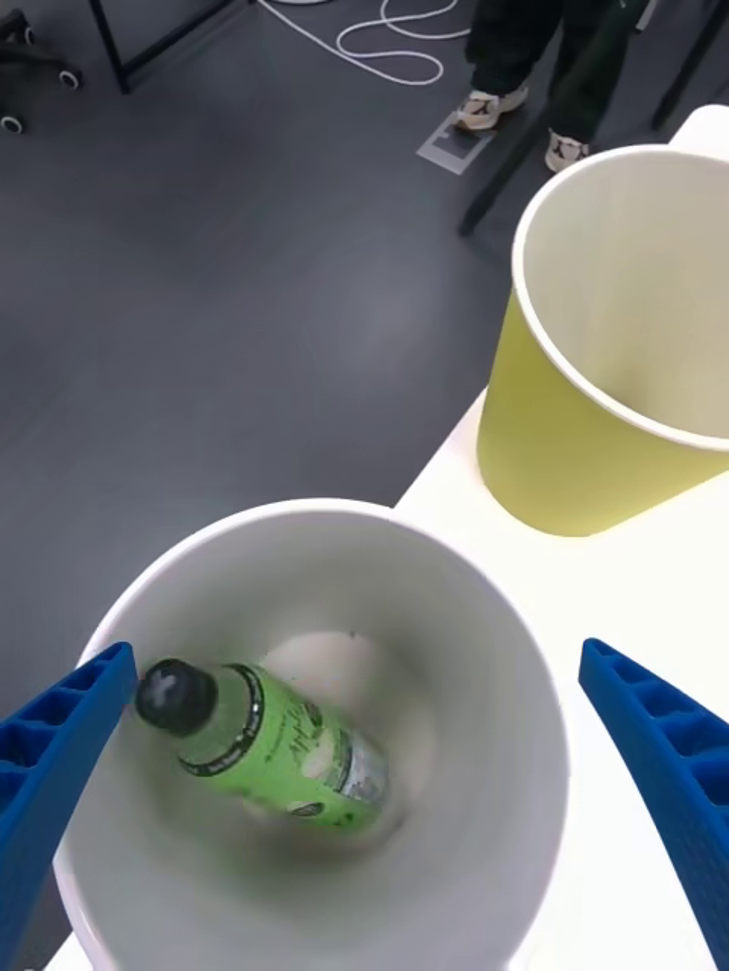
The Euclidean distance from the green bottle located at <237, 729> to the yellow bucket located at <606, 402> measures 23.1 cm.
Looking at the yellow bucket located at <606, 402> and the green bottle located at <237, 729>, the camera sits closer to the green bottle.
